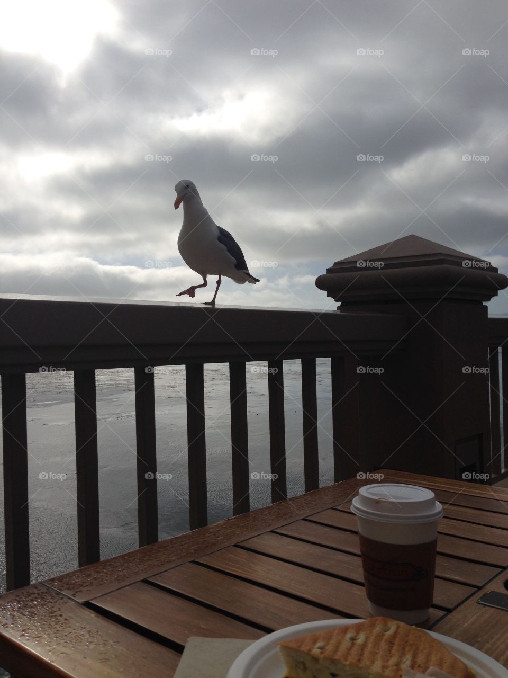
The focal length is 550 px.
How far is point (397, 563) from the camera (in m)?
0.67
